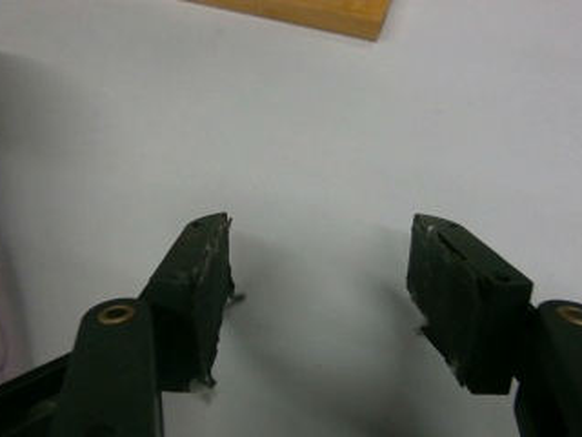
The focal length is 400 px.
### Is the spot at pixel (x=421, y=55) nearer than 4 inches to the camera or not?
Nope

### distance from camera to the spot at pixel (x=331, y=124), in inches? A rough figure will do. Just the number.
6

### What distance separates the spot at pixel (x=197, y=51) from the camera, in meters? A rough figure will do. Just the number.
0.17

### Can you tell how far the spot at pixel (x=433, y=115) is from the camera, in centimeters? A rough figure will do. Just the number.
15

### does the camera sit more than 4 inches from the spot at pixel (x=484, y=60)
Yep

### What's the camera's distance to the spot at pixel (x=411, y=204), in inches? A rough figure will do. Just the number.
5

